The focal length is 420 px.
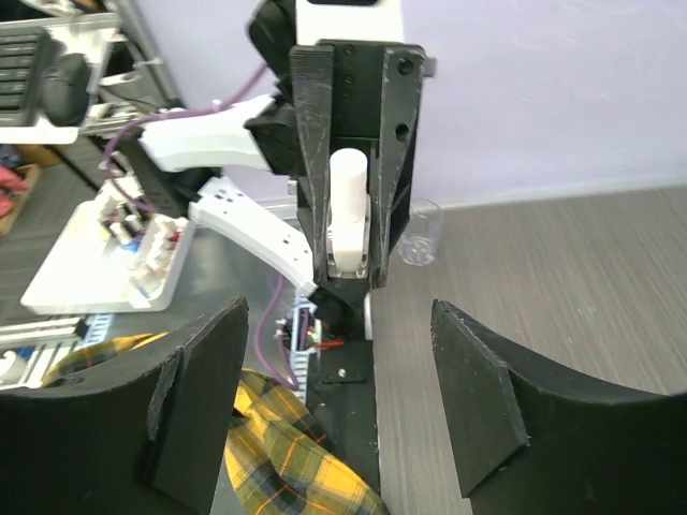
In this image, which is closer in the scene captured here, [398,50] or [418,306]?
[398,50]

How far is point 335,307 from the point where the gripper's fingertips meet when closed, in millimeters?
404

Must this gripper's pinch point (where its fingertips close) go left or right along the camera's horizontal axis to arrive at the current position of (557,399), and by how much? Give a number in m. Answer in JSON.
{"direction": "right", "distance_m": 0.034}

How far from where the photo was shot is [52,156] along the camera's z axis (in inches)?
100.27

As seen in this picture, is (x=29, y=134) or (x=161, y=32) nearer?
(x=29, y=134)

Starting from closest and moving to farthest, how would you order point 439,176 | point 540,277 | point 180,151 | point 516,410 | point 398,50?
point 516,410, point 398,50, point 180,151, point 540,277, point 439,176

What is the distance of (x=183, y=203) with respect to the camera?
1.728ft

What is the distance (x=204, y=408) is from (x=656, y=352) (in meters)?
0.66

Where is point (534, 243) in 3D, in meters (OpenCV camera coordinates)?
(0.324, -0.024, 0.719)

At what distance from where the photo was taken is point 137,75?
0.65 metres

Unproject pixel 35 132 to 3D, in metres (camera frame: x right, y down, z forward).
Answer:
(-0.396, -0.160, 0.533)

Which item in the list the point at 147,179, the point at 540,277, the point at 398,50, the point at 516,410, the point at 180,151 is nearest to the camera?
the point at 516,410

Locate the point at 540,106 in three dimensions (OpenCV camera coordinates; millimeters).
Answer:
(332, -256, 709)

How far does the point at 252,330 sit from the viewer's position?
0.69 metres

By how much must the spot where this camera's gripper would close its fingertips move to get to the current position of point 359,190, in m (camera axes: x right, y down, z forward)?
(0.009, -0.047, 0.031)

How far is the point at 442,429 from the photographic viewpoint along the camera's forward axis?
0.55 meters

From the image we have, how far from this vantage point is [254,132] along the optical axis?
0.37 m

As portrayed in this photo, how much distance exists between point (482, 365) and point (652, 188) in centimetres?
86.1

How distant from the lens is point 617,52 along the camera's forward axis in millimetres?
637

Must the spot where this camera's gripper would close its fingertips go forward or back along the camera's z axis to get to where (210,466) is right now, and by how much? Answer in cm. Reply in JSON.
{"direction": "back", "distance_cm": 4.0}

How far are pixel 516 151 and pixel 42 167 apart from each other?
9.502ft

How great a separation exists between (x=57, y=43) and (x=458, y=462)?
70.1 cm

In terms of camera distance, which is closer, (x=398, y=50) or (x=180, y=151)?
(x=398, y=50)

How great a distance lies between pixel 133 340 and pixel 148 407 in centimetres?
63.5

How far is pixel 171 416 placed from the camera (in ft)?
0.28

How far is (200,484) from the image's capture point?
0.333 ft

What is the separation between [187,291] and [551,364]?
750mm
